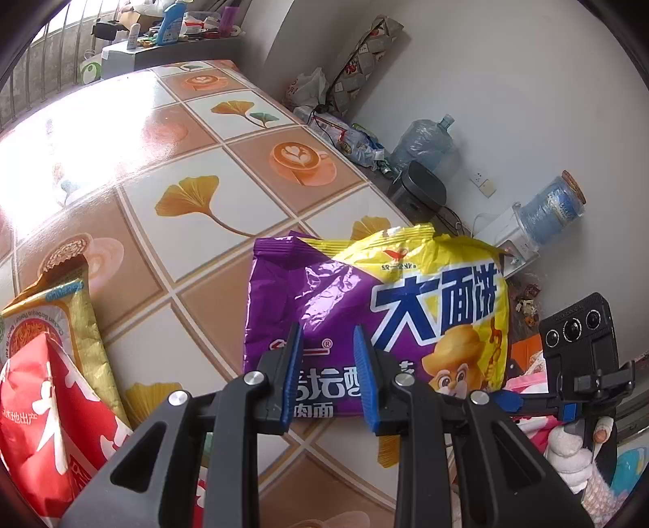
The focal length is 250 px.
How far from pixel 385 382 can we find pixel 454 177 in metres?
1.55

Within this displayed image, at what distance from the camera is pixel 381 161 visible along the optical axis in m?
1.20

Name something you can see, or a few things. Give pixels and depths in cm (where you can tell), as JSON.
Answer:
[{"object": "gold packet", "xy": [76, 320]}, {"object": "red packet", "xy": [40, 406]}, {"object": "tiled table", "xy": [194, 134], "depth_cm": 17.3}]

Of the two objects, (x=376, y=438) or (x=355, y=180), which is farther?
(x=355, y=180)

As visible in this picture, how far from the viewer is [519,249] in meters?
1.05

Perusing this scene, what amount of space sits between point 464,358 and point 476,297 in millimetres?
34

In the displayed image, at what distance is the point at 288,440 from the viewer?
4.06 inches

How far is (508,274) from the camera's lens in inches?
46.74

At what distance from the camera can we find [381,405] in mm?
69

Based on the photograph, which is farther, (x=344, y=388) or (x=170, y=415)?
(x=344, y=388)

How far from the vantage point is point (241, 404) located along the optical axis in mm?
63

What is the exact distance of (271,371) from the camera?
81 mm

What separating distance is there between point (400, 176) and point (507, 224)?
2.306 ft

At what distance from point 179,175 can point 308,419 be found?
0.18m

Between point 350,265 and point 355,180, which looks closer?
point 350,265

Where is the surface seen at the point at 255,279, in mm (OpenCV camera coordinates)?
(-35, 3, 126)

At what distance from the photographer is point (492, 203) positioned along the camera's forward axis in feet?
4.03

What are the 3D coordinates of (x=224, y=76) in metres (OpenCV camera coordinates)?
(-0.139, -0.276, 0.247)
